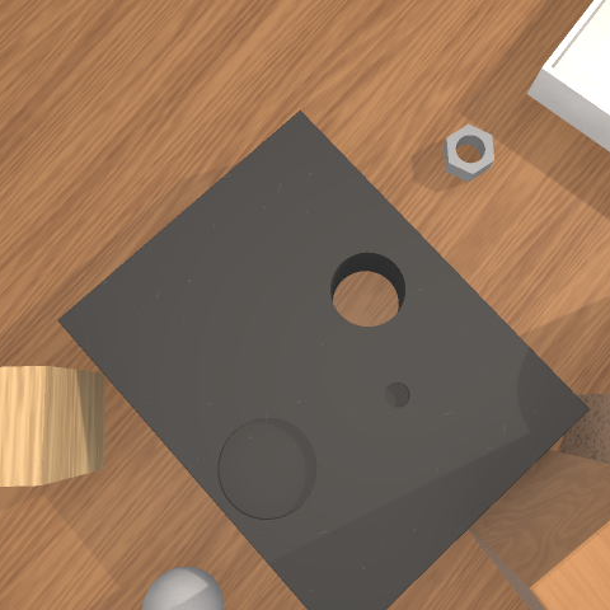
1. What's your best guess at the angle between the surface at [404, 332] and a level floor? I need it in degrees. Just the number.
0
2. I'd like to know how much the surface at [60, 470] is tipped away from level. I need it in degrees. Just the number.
90
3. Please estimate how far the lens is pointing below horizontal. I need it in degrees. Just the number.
81
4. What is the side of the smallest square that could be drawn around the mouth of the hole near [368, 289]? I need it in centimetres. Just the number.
3.7
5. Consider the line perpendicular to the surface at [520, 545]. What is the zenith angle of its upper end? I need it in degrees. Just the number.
90
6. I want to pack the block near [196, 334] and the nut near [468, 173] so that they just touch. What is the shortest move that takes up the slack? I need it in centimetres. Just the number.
4.8
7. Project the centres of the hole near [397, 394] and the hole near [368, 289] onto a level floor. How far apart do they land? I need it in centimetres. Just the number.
5.3
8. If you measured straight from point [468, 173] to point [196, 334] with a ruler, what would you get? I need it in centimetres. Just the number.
17.3
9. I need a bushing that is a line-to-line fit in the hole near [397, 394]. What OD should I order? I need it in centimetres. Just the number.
1.2
